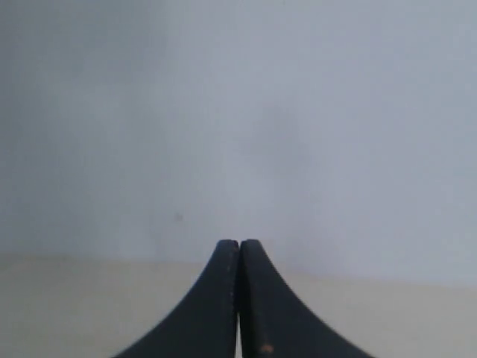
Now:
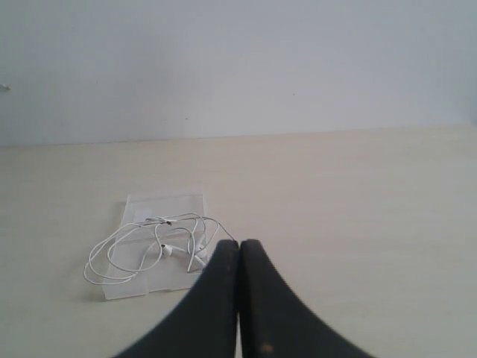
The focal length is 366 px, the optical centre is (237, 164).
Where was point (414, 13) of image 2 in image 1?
out of view
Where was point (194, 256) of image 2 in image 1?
out of view
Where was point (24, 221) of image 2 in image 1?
hidden
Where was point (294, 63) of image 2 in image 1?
[428, 206]
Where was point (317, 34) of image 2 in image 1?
[451, 183]
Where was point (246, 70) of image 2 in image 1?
[378, 209]
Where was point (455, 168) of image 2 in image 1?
out of view
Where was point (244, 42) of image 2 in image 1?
[377, 186]
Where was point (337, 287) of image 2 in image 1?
out of view
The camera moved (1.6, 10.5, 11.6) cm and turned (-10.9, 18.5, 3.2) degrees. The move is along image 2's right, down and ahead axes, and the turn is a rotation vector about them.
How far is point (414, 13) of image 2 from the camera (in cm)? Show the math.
Match in image 1: out of view, so can't triangulate
Depth ≈ 61.5 cm
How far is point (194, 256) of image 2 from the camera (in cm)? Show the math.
Match in image 1: out of view, so can't triangulate
Depth ≈ 42.3 cm
